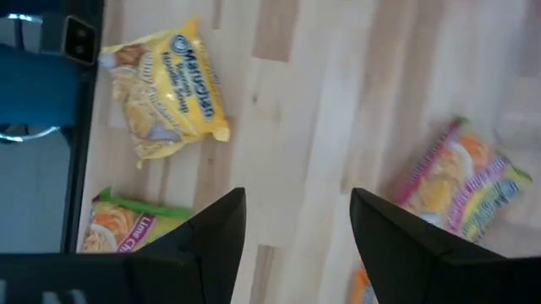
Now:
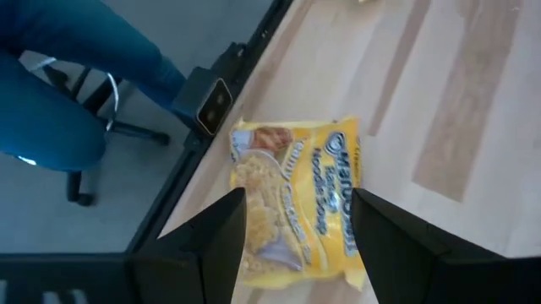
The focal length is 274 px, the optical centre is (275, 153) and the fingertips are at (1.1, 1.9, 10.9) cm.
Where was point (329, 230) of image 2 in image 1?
[189, 108]
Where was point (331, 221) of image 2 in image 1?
[189, 102]
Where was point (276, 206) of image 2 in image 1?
[147, 103]
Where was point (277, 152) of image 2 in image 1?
[135, 64]
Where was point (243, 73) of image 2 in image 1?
[98, 6]
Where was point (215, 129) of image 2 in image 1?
[91, 59]
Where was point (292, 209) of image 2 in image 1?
[159, 102]
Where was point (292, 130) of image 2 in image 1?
[147, 43]
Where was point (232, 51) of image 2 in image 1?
out of view
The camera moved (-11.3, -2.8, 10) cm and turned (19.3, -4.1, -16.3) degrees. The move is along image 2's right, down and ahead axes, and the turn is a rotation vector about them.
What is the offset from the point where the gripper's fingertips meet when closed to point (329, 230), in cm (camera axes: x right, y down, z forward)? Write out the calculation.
Same point in image 1: (189, 108)
Lens distortion: small
Corrected for the turn = (189, 108) rotated by (-19.3, 4.1, 16.3) degrees = (213, 181)
Disparity in x = 213 - 329 = -116 px
Pixels from centre = 213 - 275 = -62 px
Depth = (focal length × move right - pixels from centre × move ahead) / disparity = (274 × (-11.3) - (-62) × 10) / (-116) = (-3096.2 - (-620)) / (-116) = -2476.2 / (-116) = 21.3 cm
Right of the camera = (x - centre x) × depth / focal length = (329 - 275) × 21.3 / 274 = 4.2 cm
Down from the camera = (y - centre y) × depth / focal length = (230 - 153) × 21.3 / 274 = 6.0 cm
From the fingertips = (right, down, depth) - fingertips = (4.2, 6.0, 21.3) - (1.1, 1.9, 10.9) = (3.1, 4.1, 10.4) cm
Would the fingertips close on that exact spot? no
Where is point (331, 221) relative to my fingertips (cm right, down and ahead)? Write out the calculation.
Same point in image 1: (189, 102)
Lens distortion: small
Corrected for the turn = (189, 102) rotated by (-19.3, 4.1, 16.3) degrees = (216, 175)
Disparity in x = 216 - 331 = -115 px
Pixels from centre = 216 - 275 = -59 px
Depth = (focal length × move right - pixels from centre × move ahead) / disparity = (274 × (-11.3) - (-59) × 10) / (-115) = (-3096.2 - (-590)) / (-115) = -2506.2 / (-115) = 21.8 cm
Right of the camera = (x - centre x) × depth / focal length = (331 - 275) × 21.8 / 274 = 4.5 cm
Down from the camera = (y - centre y) × depth / focal length = (221 - 153) × 21.8 / 274 = 5.4 cm
From the fingertips = (right, down, depth) - fingertips = (4.5, 5.4, 21.8) - (1.1, 1.9, 10.9) = (3.4, 3.5, 10.9) cm
Would the fingertips close on that exact spot? no
